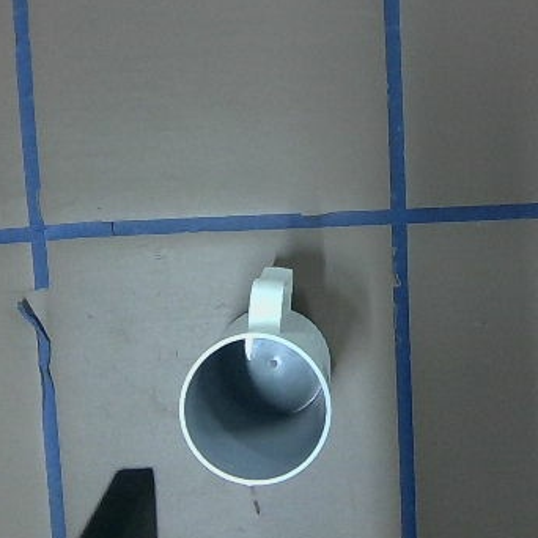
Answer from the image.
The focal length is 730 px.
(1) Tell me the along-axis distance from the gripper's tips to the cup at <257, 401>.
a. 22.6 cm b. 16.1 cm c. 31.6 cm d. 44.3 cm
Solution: c
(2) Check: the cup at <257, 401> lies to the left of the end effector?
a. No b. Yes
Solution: b
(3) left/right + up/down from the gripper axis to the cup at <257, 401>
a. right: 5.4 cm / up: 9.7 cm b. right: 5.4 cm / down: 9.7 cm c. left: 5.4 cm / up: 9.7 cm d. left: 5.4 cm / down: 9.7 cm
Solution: d
